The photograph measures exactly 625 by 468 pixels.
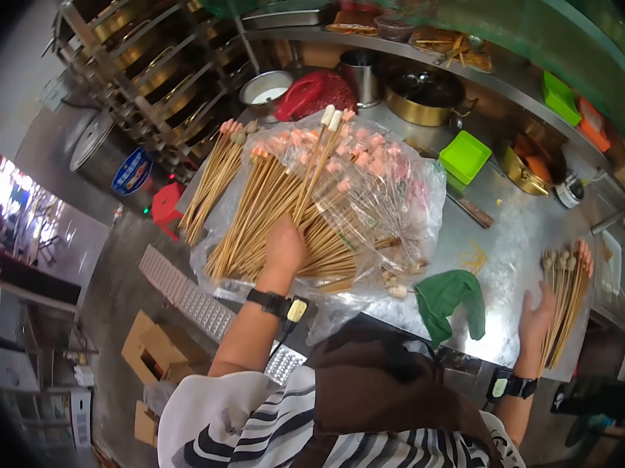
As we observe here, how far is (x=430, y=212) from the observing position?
0.46 meters

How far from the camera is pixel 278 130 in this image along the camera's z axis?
507 millimetres

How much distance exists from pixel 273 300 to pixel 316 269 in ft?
0.60

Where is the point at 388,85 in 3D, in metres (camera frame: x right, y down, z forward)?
(0.241, -0.481, 0.640)

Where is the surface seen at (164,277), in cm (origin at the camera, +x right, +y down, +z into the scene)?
(-114.3, 34.6, 158.2)

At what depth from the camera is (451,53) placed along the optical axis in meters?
0.34

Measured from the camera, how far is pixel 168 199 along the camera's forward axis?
141.1 cm

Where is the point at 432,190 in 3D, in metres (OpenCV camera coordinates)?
(0.249, -0.089, 0.449)

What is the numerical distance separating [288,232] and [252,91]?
618 mm

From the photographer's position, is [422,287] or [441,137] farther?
[441,137]

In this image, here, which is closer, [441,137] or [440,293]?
[440,293]

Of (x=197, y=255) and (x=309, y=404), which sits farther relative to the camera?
(x=197, y=255)

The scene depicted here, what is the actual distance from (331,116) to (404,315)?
48.4 cm

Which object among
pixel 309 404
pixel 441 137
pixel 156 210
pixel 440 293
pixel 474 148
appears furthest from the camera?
pixel 156 210

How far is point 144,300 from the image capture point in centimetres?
155.5

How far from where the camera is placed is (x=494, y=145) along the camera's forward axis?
613 millimetres

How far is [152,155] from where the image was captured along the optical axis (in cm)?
132.6

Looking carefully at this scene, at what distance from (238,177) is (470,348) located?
751mm

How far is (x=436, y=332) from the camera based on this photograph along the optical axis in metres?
0.47

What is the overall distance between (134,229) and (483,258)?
238.1 cm

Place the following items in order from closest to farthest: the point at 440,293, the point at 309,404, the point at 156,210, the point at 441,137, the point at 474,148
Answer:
1. the point at 309,404
2. the point at 440,293
3. the point at 474,148
4. the point at 441,137
5. the point at 156,210

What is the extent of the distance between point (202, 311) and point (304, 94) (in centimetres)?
141.4

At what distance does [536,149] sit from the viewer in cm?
51.8
